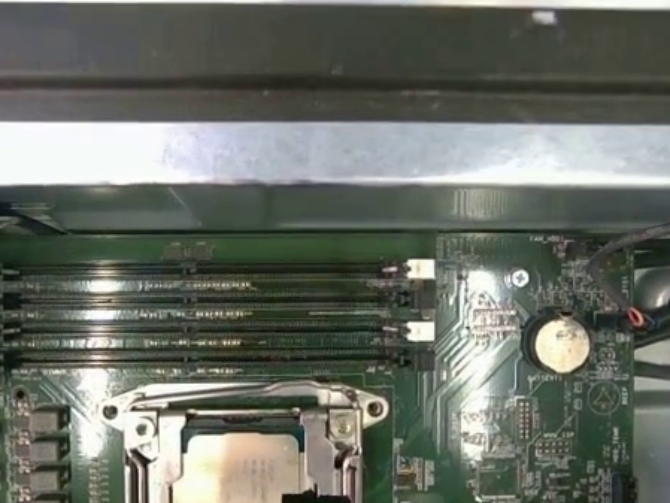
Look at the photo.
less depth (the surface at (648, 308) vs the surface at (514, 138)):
the surface at (514, 138)
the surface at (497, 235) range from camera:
216 mm
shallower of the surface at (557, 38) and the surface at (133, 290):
the surface at (557, 38)
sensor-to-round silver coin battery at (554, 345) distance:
217 mm
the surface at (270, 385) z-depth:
208 mm
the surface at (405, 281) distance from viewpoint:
206 mm
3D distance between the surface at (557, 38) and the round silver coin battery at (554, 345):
170 mm
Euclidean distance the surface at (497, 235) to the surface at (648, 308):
77 mm
